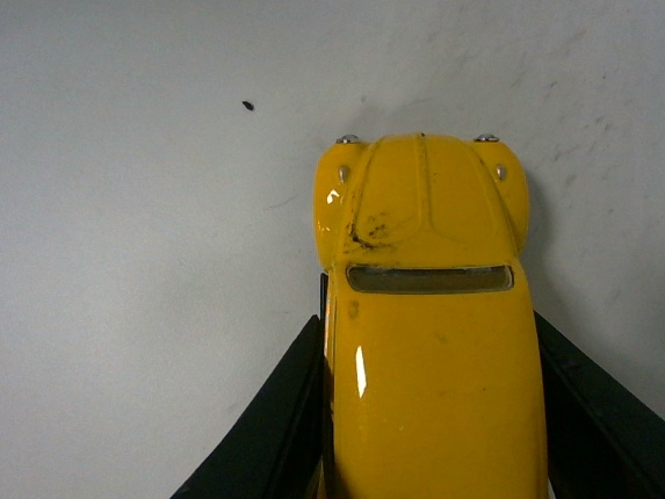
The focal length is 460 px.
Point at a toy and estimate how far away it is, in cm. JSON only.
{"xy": [425, 290], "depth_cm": 8.3}
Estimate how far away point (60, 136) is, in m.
0.13
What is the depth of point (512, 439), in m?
0.07
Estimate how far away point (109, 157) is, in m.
0.13
